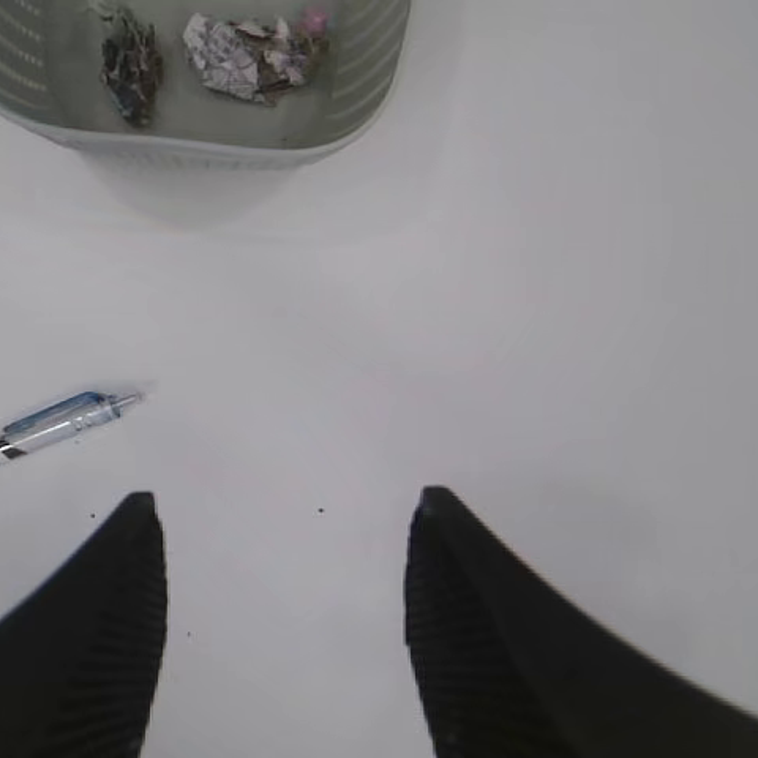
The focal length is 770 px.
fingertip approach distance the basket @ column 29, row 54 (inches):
9.6
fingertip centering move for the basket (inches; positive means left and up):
[3.9, 2.0]
